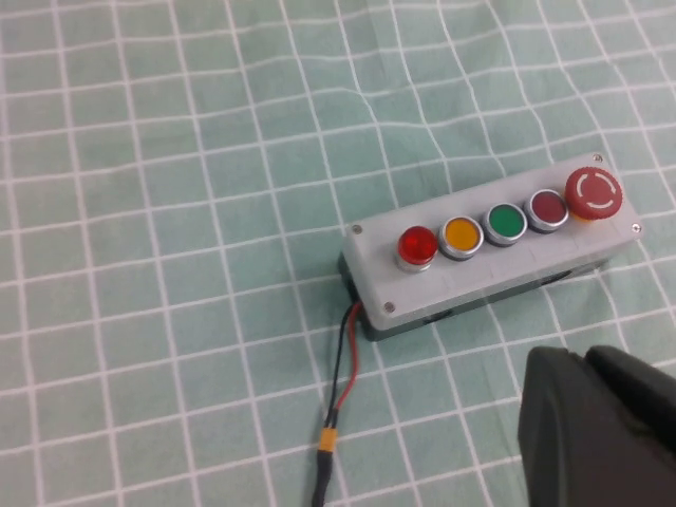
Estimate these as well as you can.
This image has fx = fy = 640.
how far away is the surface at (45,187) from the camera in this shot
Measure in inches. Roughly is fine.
19
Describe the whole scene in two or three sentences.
A grey control box with a row of round, colored buttons and a light sits on a pale green cloth with a white grid pattern. A red and a black wire come out of one end of the box and run into a dark cable. Part of a dark gripper shows in the lower right corner.
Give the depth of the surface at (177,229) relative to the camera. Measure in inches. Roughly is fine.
19
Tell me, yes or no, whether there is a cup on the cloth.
No, there isn't one.
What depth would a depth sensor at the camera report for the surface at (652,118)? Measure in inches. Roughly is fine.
22
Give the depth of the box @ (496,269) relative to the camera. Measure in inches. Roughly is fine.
17
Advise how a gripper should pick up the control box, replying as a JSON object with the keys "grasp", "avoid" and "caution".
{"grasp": "close the jaws across the narrow width of the box, on its long sides", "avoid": "pressing the buttons on top", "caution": "lift gently so the attached wires are not pulled"}
